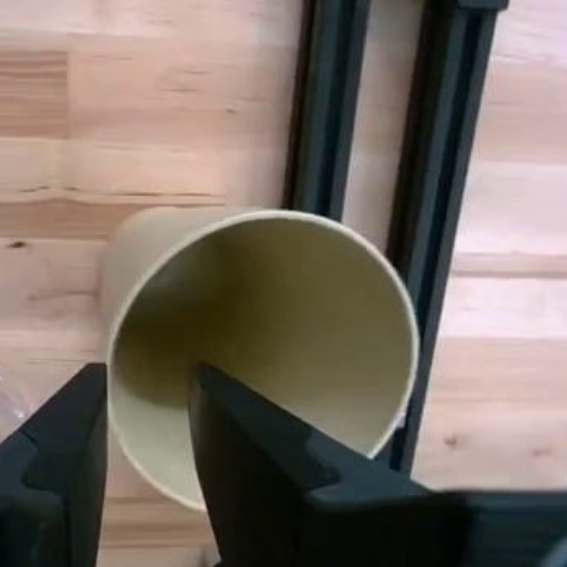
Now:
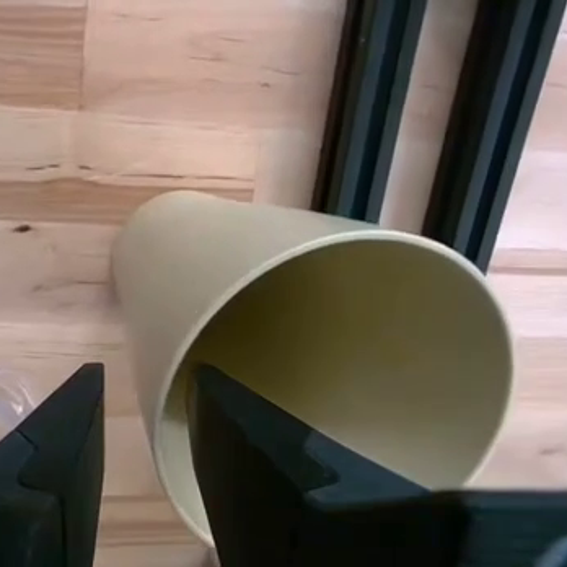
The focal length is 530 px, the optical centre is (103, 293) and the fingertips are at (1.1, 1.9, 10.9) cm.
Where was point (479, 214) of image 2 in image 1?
[436, 220]
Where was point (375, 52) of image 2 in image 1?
[325, 78]
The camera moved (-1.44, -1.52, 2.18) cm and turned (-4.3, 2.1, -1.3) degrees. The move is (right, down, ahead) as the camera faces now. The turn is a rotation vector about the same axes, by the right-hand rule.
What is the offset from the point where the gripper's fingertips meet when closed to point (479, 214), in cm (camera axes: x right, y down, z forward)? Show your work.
In image 1: (436, 220)
Lens distortion: small
Without the rotation = (436, 220) rotated by (4.3, -2.1, 1.3) degrees = (415, 188)
Parallax in x = 415 - 479 = -64 px
Pixels from centre = 415 - 103 = 312 px
Depth = (focal length · move right - pixels from centre · move ahead) / parallax = (530 · (-1.44) - 312 · 2.18) / (-64) = (-763.2 - 680.16) / (-64) = -1443.36 / (-64) = 22.6 cm
Right of the camera ≈ 16.3 cm
Down from the camera ≈ -3.4 cm
Offset = (right, down, depth) - fingertips = (16.3, -3.4, 22.6) - (1.1, 1.9, 10.9) = (15.2, -5.3, 11.7) cm
Between the fingers? no
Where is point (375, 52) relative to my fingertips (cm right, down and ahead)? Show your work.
In image 1: (325, 78)
Lens distortion: small
Without the rotation = (325, 78) rotated by (4.3, -2.1, 1.3) degrees = (315, 39)
Parallax in x = 315 - 375 = -60 px
Pixels from centre = 315 - 103 = 212 px
Depth = (focal length · move right - pixels from centre · move ahead) / parallax = (530 · (-1.44) - 212 · 2.18) / (-60) = (-763.2 - 462.16) / (-60) = -1225.36 / (-60) = 20.4 cm
Right of the camera = (x - centre x) · depth / focal length = (375 - 103) · 20.4 / 530 = 10.5 cm
Down from the camera = (y - centre y) · depth / focal length = (52 - 293) · 20.4 / 530 = -9.3 cm
Offset = (right, down, depth) - fingertips = (10.5, -9.3, 20.4) - (1.1, 1.9, 10.9) = (9.4, -11.2, 9.5) cm
Between the fingers? no
